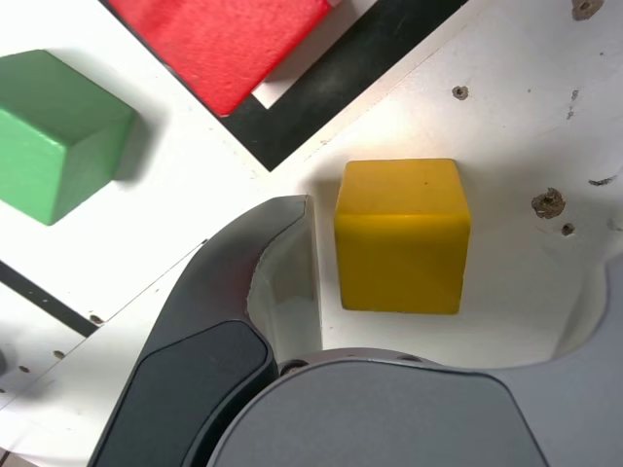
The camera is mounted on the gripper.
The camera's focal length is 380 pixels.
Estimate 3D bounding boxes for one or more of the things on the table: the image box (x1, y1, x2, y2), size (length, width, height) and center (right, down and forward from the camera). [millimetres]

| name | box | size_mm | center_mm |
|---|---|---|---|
| yellow cube | [335, 160, 470, 314] | [40, 38, 41] | [32, -2, 137] |

